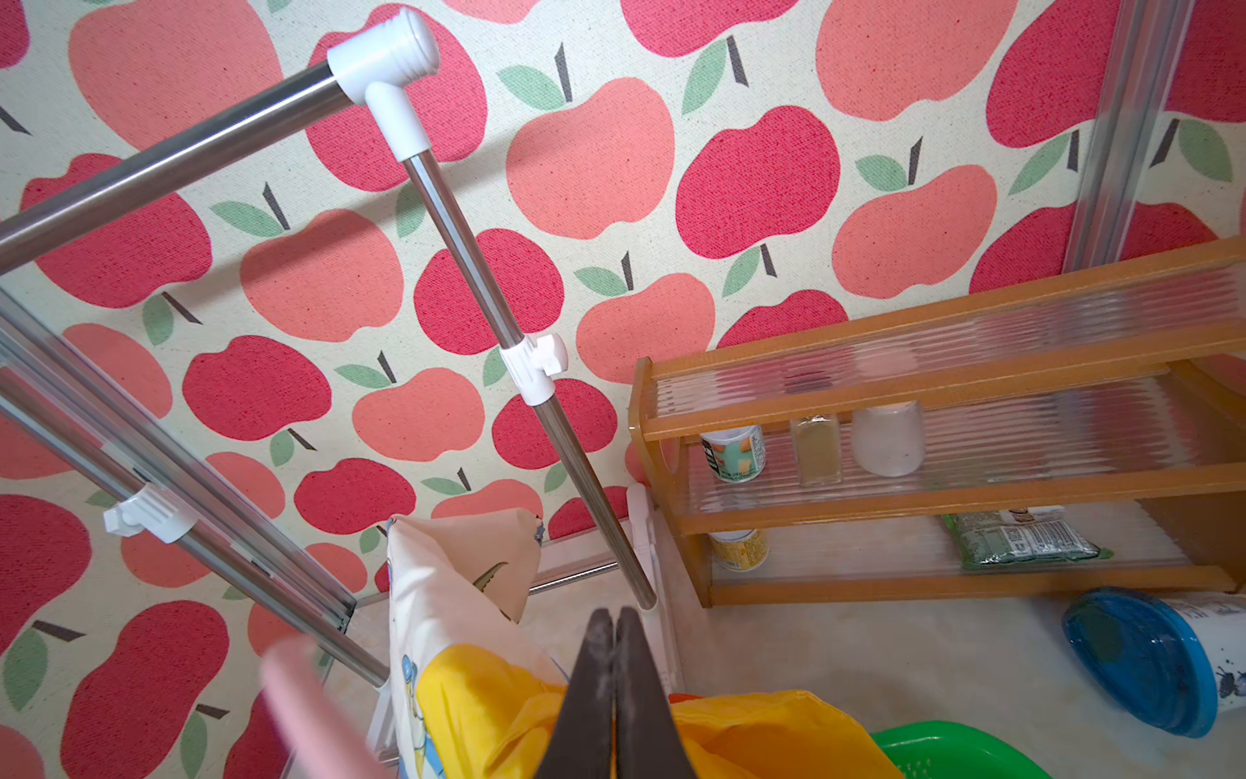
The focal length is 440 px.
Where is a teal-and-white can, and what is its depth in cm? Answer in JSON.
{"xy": [733, 447], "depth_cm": 45.5}
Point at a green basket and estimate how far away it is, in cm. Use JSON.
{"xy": [932, 750], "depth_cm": 32.8}
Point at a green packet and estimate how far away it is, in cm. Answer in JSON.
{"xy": [1014, 537], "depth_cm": 45.3}
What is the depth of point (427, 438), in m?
0.625
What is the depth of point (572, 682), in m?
0.072
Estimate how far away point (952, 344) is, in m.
0.348
